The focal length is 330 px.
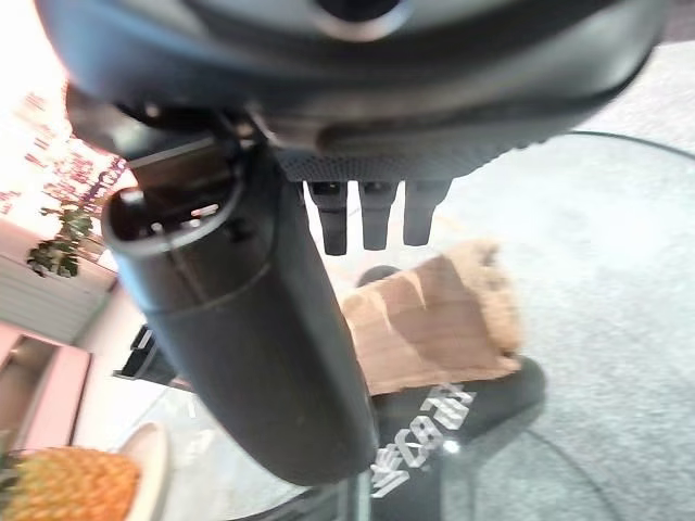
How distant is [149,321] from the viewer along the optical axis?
62 mm

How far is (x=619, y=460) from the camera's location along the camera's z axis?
0.390 metres

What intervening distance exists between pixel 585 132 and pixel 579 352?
0.450 meters

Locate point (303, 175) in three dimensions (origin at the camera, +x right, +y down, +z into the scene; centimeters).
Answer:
(-1.0, -2.1, 7.3)

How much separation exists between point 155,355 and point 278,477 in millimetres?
862

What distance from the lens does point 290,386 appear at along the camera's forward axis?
7.0 cm

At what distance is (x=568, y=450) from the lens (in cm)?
42.7

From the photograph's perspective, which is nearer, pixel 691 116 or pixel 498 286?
pixel 498 286

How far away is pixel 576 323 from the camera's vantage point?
493 mm

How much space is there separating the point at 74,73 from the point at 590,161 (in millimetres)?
768

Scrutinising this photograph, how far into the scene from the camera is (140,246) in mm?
53

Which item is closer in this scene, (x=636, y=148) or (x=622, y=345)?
(x=622, y=345)

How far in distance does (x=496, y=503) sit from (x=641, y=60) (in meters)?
0.569

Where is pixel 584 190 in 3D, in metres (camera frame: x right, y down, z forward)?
(0.426, -0.142, 0.591)

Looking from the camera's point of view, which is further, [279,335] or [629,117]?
[629,117]

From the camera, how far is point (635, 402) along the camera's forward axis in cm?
40.5

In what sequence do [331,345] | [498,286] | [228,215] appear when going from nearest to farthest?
1. [228,215]
2. [331,345]
3. [498,286]

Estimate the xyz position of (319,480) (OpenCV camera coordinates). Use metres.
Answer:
(-0.008, 0.058, 0.089)

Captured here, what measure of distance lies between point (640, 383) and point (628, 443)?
2.96 inches

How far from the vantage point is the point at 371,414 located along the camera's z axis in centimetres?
9.8

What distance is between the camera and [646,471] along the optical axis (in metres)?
0.370

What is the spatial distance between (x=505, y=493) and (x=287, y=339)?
545 mm

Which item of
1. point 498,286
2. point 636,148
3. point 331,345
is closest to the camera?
point 331,345
